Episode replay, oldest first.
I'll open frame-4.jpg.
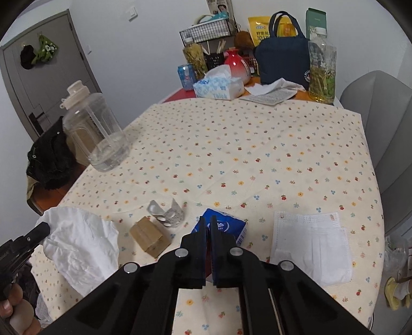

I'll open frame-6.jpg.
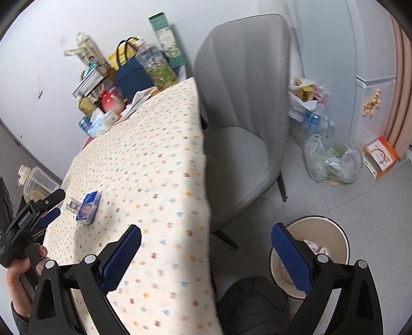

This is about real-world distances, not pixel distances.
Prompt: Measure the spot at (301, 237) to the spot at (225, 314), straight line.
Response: Close to 424 mm.

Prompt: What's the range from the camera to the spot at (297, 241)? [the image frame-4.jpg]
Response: That's 155 mm.

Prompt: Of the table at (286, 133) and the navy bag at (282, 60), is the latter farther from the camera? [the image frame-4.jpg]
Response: Yes.

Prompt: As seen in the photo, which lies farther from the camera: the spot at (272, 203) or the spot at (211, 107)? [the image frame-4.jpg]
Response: That's the spot at (211, 107).

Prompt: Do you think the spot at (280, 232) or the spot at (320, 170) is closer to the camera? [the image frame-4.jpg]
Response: The spot at (280, 232) is in front.

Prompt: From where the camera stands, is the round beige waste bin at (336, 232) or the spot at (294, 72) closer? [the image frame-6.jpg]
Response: Looks like the round beige waste bin at (336, 232).

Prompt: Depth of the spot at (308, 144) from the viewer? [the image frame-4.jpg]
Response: The camera is 259 mm from the spot at (308, 144).

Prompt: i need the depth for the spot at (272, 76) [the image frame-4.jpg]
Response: 455 mm or so.

